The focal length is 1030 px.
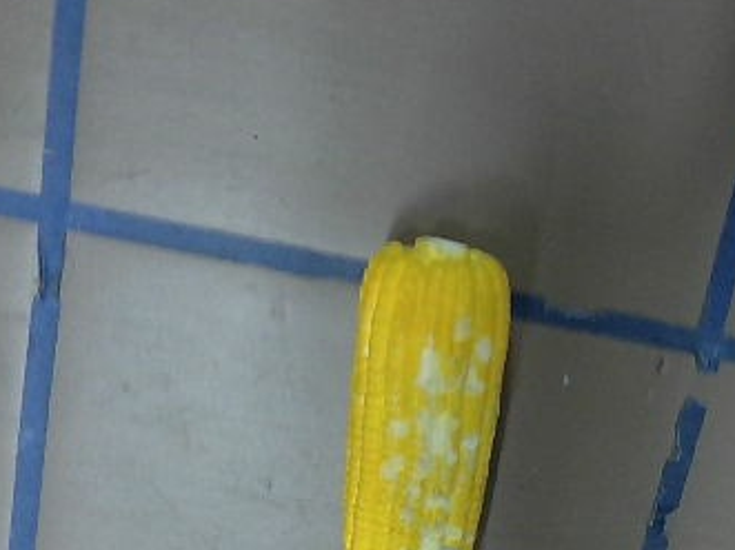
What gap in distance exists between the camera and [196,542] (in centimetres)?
39.6

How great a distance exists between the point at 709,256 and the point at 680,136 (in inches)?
1.72

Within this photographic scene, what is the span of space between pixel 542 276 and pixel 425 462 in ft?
0.270

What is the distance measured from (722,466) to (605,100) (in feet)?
0.472

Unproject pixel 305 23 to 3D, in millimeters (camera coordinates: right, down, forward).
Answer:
(-20, -83, 357)

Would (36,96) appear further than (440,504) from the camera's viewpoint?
Yes

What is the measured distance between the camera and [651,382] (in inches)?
14.61

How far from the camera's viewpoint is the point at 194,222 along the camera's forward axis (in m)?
0.373

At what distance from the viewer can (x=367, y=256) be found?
0.371 m

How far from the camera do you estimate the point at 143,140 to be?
368 mm

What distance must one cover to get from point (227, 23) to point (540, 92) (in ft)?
0.351

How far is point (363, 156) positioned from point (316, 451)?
4.36 inches

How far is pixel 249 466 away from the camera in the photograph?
0.389m

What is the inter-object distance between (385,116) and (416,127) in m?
0.011

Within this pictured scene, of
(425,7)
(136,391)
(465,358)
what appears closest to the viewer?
(465,358)

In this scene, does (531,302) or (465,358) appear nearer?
(465,358)

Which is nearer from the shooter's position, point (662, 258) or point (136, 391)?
point (662, 258)

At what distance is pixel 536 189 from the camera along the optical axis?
1.185ft

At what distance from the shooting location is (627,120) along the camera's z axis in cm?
35.4

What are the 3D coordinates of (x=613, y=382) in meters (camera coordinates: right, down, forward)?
(0.091, 0.039, 0.372)

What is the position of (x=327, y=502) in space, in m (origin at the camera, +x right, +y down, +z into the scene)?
(-0.015, 0.087, 0.390)

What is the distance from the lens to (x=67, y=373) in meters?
0.386

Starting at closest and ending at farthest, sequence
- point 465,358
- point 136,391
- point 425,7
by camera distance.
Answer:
point 465,358 → point 425,7 → point 136,391
